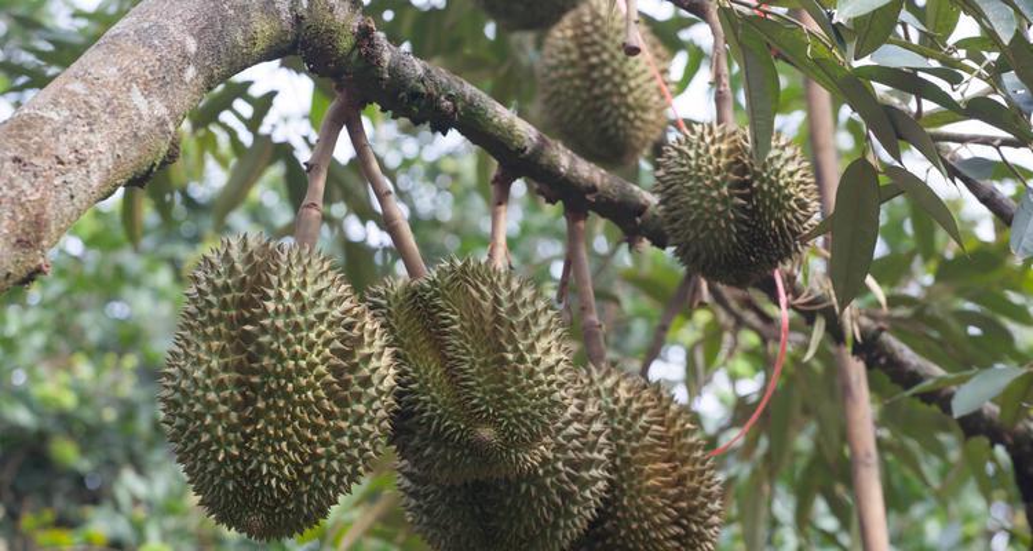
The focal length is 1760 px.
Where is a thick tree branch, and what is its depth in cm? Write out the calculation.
Location: (496, 132)
Edge pixels: (358, 53), (664, 234)
Size in the image = √((664 - 358)² + (234 - 53)²) = 356 px
Actual size ≈ 32.3 cm
Depth = focal length × actual size / size in the image = 1760 × 32.3 / 356 = 159.7 cm
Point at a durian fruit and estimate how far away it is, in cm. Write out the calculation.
Location: (274, 387)
Edge pixels: (269, 241), (277, 536)
Size in the image = √((277 - 269)² + (536 - 241)²) = 295 px
Actual size ≈ 23.4 cm
Depth = focal length × actual size / size in the image = 1760 × 23.4 / 295 = 139.6 cm
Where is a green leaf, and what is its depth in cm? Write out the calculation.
Location: (854, 230)
Edge pixels: (844, 307), (862, 159)
Size in the image = √((862 - 844)² + (307 - 159)²) = 149 px
Actual size ≈ 12.4 cm
Depth = focal length × actual size / size in the image = 1760 × 12.4 / 149 = 146.5 cm
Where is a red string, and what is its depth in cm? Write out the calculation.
Location: (776, 368)
Edge pixels: (726, 451), (780, 270)
Size in the image = √((780 - 726)² + (451 - 270)²) = 189 px
Actual size ≈ 18.8 cm
Depth = focal length × actual size / size in the image = 1760 × 18.8 / 189 = 175.1 cm
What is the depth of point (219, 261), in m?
1.443
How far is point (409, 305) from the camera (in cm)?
151.9
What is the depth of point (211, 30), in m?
1.312
